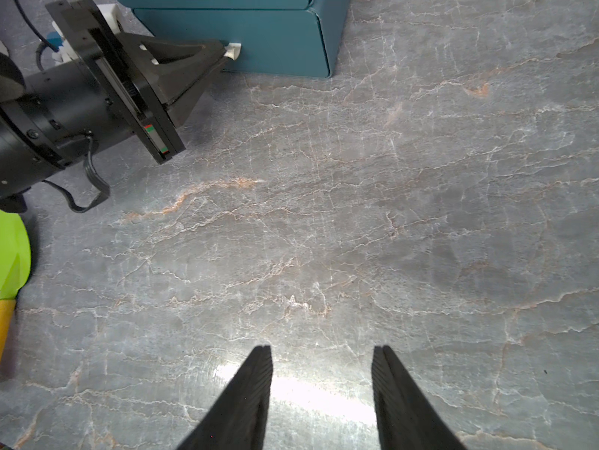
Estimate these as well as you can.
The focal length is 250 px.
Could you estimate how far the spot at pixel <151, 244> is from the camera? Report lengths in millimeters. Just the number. 288
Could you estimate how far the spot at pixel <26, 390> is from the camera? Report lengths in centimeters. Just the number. 30.3
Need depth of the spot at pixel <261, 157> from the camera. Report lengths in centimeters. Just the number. 26.7
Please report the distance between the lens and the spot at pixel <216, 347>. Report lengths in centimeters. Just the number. 24.7
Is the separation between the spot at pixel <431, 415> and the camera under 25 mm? No
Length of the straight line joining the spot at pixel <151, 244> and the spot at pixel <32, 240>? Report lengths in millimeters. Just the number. 175
